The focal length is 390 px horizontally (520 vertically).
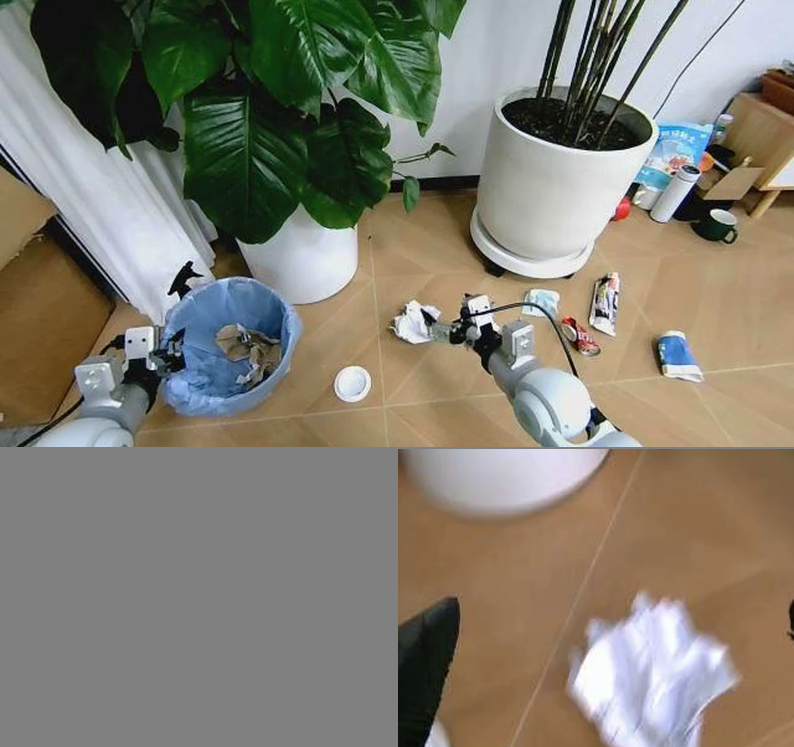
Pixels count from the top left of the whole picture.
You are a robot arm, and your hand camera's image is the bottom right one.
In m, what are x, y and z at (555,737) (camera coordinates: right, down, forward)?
(-0.041, 0.105, 0.387)

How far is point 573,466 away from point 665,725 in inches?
12.14

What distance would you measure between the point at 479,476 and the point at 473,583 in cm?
10.9

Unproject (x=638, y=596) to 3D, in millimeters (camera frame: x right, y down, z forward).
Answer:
(51, 0, 471)

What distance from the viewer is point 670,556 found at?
504 mm

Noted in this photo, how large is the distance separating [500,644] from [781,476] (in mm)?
441

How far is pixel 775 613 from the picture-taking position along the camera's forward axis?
455 mm

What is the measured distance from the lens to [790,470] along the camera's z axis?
0.58 metres

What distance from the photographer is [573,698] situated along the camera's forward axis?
407 mm

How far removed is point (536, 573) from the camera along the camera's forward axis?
0.49 meters

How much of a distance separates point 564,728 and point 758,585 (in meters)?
0.27

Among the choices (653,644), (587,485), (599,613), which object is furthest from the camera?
(587,485)

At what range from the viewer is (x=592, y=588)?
1.577 feet

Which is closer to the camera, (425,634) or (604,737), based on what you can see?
(425,634)

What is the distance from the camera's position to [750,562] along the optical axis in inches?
19.53

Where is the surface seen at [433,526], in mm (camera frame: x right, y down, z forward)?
(-230, -76, 544)

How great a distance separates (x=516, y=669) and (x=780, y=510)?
0.39 meters

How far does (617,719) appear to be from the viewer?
358mm

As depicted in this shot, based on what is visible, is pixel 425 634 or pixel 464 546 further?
pixel 464 546

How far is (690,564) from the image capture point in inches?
19.56

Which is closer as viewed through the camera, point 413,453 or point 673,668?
point 673,668

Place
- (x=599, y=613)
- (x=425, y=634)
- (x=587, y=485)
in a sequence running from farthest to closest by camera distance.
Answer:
(x=587, y=485), (x=599, y=613), (x=425, y=634)

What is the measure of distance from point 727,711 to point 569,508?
0.30 metres
